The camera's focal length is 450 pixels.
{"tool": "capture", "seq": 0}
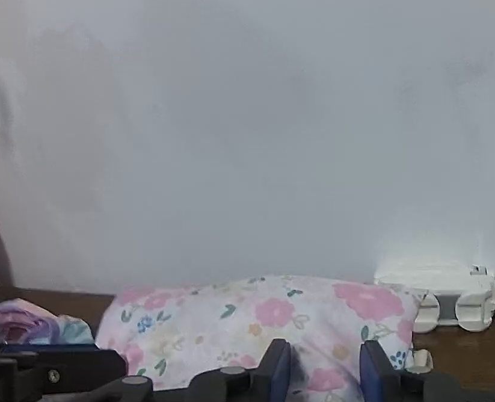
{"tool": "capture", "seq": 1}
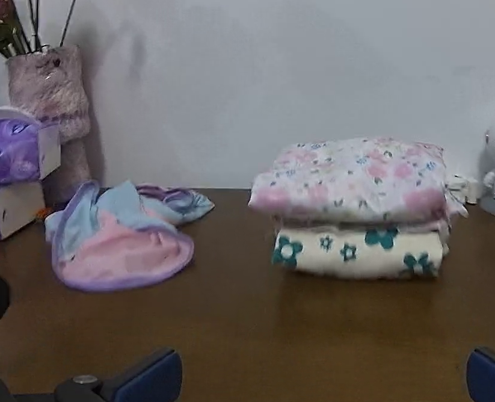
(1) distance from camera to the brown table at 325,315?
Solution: 338 mm.
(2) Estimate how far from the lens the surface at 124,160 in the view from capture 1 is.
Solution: 731 mm.
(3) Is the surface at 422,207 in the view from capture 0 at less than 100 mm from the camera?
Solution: No.
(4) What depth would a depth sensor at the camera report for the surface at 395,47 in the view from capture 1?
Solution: 539 mm.
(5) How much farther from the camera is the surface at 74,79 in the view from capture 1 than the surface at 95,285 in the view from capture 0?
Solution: 163 mm.
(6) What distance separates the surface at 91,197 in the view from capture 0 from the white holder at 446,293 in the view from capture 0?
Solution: 341 mm.
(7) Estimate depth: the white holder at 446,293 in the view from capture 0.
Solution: 288 mm.
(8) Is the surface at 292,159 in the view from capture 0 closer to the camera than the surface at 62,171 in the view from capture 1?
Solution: Yes.
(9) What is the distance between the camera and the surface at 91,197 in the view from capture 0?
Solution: 439 mm.
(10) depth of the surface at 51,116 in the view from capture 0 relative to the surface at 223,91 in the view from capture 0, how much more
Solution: 81 mm.
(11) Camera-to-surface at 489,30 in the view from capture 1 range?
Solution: 487 mm.
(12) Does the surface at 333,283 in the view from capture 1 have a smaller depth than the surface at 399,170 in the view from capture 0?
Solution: No.
